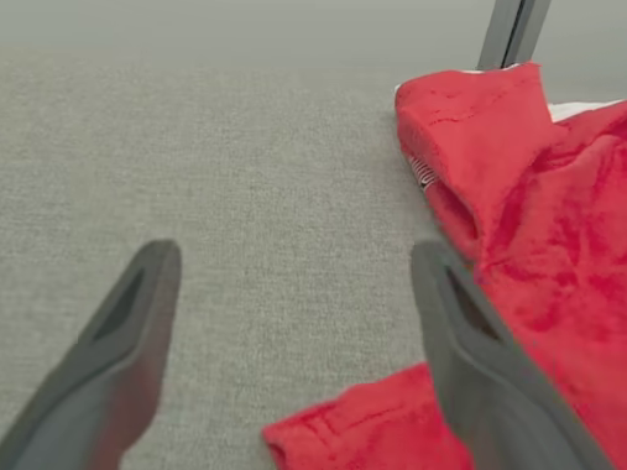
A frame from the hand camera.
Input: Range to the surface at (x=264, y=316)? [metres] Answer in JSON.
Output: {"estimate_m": 0.219}
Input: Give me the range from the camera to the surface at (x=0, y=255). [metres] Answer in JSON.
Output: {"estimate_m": 0.233}
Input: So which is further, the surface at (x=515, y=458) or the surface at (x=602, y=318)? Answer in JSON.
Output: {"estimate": "surface at (x=602, y=318)"}
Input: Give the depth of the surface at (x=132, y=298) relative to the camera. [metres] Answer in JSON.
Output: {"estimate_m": 0.089}
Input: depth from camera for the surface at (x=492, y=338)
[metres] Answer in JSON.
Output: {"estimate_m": 0.082}
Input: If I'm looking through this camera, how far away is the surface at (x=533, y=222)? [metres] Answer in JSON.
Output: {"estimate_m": 0.216}
